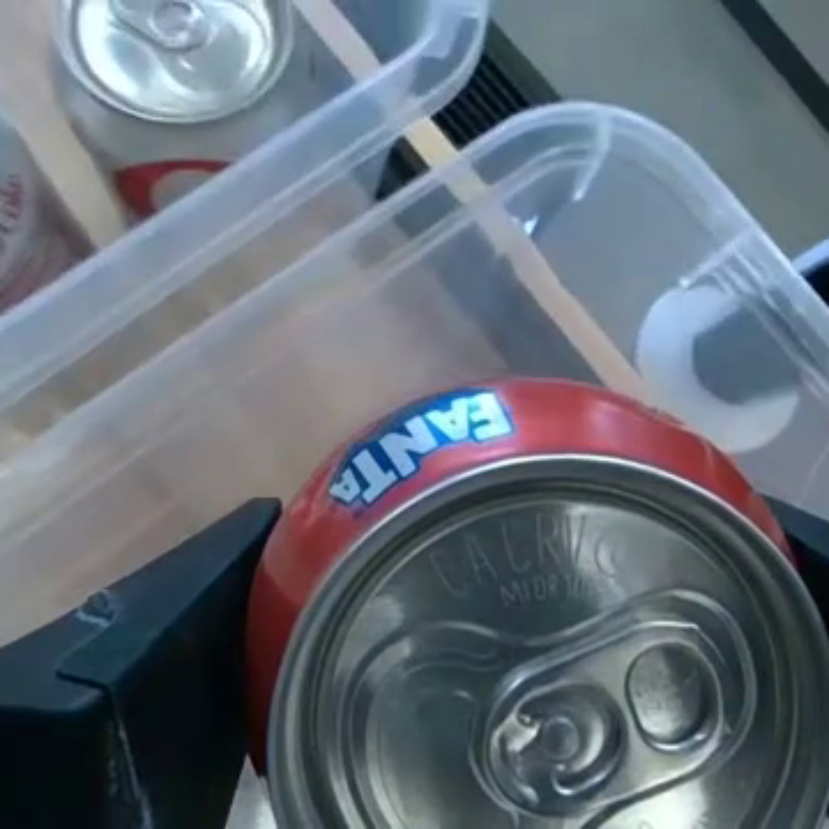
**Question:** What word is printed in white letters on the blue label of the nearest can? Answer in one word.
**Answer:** Fanta

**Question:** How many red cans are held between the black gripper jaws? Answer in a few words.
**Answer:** One red can

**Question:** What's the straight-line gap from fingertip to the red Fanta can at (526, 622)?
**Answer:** 3.3 centimetres

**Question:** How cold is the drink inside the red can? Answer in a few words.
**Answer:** Can't tell from the photo

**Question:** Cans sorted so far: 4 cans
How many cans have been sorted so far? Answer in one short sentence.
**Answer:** So far, 4 cans have been sorted.

